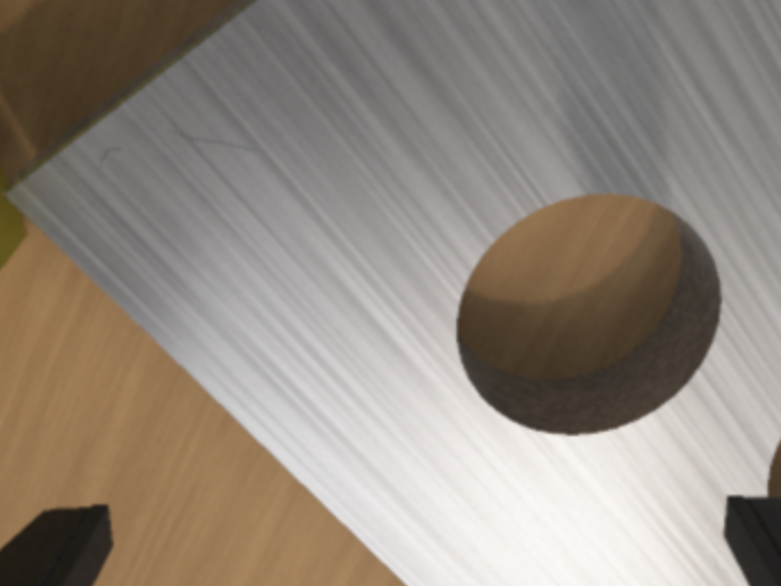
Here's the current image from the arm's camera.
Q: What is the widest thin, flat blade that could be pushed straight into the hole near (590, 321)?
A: about 1.6 in
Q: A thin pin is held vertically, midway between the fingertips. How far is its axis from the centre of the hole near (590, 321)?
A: about 1.2 in
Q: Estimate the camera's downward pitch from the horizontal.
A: about 63°
